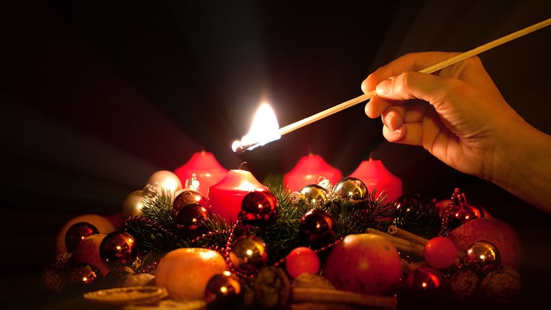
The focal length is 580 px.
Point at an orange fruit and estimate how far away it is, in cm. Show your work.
Position in the image: (188, 271)
Opposite edges: (156, 283), (224, 259)
Apparent span = √((224 − 156)² + (283 − 259)²) = 72 px
Actual span ≈ 6.4 cm
Distance from the camera = focal length × actual span ÷ apparent span = 580 × 6.4 ÷ 72 = 51.6 cm
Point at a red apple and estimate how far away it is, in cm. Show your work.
Position in the image: (364, 264)
Opposite edges: (325, 262), (401, 266)
Apparent span = √((401 − 325)² + (266 − 262)²) = 76 px
Actual span ≈ 6.6 cm
Distance from the camera = focal length × actual span ÷ apparent span = 580 × 6.6 ÷ 76 = 50.4 cm
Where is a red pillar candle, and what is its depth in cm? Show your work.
Position in the image: (232, 193)
Opposite edges: (212, 213), (251, 173)
Apparent span = √((251 − 212)² + (213 − 173)²) = 56 px
Actual span ≈ 6.1 cm
Distance from the camera = focal length × actual span ÷ apparent span = 580 × 6.1 ÷ 56 = 63.2 cm
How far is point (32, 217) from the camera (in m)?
0.917
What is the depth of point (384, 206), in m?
0.648
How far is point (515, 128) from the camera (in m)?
0.678
